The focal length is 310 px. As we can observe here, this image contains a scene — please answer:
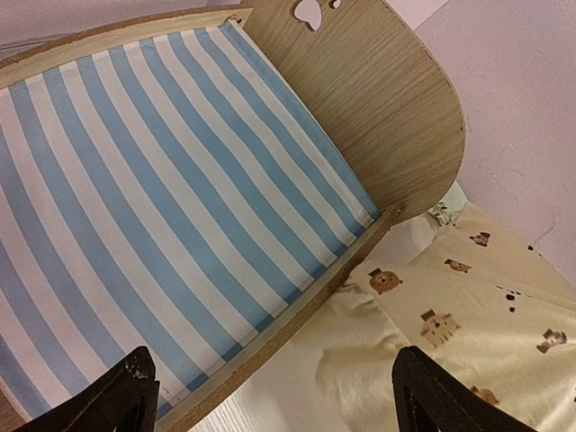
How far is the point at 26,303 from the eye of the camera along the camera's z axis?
0.570 ft

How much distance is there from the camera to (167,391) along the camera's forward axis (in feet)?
0.665

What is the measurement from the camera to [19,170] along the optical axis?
7.94 inches

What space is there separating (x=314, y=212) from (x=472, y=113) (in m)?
0.605

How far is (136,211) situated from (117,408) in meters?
0.206

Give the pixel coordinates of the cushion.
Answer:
(468, 315)

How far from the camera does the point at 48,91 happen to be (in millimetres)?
232

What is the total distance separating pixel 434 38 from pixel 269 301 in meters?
0.811

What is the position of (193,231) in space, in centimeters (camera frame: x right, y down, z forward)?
(-7.7, 1.9, 26.8)

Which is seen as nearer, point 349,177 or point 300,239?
point 300,239

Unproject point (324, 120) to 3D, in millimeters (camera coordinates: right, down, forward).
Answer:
(59, -119, 387)

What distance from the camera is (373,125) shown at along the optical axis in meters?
0.347

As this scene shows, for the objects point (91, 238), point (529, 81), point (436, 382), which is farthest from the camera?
point (529, 81)

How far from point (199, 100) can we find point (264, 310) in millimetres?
232

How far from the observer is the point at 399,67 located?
289mm

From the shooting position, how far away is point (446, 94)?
10.60 inches

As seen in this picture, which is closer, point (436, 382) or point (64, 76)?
point (436, 382)

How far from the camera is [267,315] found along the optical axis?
26.8 cm
